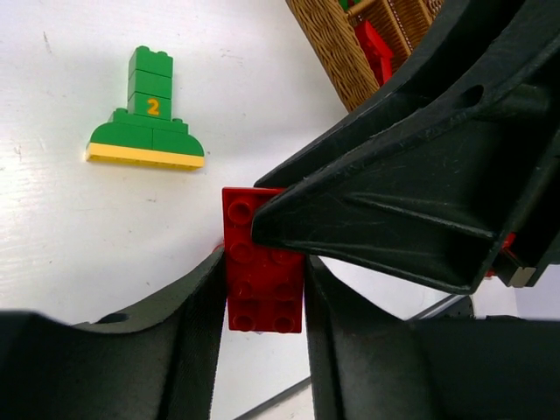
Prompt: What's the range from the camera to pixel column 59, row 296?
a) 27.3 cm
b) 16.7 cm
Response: a

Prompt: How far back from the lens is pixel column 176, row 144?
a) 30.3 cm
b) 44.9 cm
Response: a

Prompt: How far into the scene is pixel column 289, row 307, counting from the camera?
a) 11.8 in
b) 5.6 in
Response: b

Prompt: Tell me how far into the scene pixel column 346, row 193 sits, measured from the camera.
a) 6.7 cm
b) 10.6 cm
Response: b

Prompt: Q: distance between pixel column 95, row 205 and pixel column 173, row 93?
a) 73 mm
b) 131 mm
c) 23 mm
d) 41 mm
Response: b

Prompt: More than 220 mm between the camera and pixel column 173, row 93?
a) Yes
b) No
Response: a

